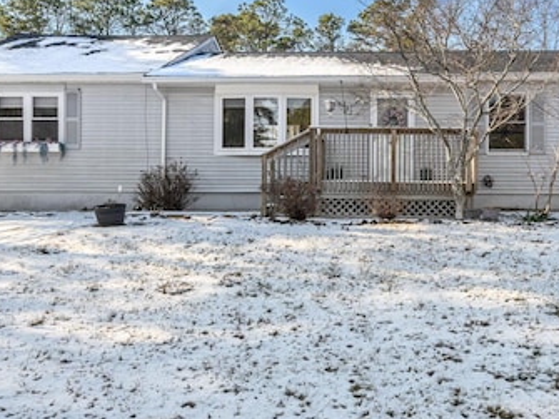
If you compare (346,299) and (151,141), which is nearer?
(346,299)

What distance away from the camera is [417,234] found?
7.54 metres

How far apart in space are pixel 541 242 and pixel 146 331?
5.21 meters

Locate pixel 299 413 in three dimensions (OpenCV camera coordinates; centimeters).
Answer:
(13, 111, 296)

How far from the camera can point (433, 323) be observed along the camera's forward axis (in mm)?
4155

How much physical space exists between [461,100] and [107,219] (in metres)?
6.27

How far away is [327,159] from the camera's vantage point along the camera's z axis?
10.1 m

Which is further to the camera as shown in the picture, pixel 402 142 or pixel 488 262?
pixel 402 142

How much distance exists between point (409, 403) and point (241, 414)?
95cm

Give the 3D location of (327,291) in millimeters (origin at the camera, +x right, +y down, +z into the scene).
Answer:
(498, 789, 5118)

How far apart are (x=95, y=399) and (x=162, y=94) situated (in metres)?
9.17

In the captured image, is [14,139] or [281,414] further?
[14,139]

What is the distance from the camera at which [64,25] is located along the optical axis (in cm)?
2764

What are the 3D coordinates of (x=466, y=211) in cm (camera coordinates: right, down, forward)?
(344, 3, 907)

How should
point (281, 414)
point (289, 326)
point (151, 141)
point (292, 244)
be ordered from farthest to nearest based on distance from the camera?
point (151, 141), point (292, 244), point (289, 326), point (281, 414)

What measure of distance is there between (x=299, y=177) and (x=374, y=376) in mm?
6985

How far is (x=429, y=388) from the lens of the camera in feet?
10.3

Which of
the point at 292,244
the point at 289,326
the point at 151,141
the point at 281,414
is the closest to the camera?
the point at 281,414

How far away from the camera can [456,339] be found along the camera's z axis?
3.81 metres

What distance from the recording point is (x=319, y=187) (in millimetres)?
9686

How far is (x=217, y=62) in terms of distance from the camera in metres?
12.6

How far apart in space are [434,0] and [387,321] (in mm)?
6432

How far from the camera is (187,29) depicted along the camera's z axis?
27.8 m
